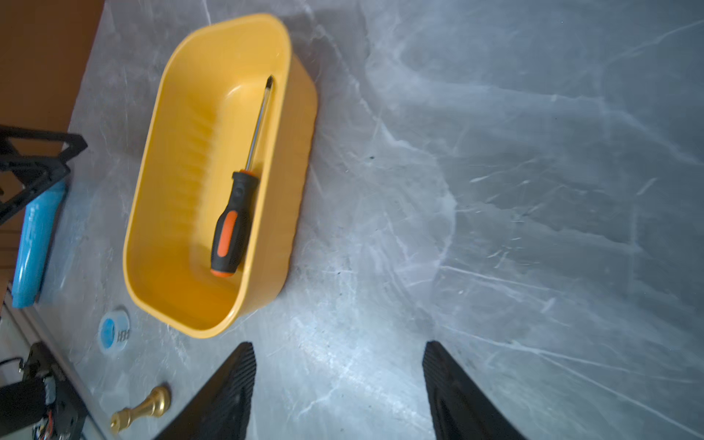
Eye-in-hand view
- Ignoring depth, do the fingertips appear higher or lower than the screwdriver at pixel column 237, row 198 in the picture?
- In the picture, the fingertips appear lower than the screwdriver at pixel column 237, row 198.
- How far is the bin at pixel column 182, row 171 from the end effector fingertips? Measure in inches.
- Close to 10.5 inches.
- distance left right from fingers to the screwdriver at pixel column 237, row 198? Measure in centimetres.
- 10.2 centimetres left to line up with the screwdriver at pixel column 237, row 198.
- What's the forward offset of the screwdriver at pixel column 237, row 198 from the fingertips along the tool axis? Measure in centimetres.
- 16.1 centimetres from the fingertips.
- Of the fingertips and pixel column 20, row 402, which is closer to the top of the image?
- The fingertips are nearer the top of the image than pixel column 20, row 402.
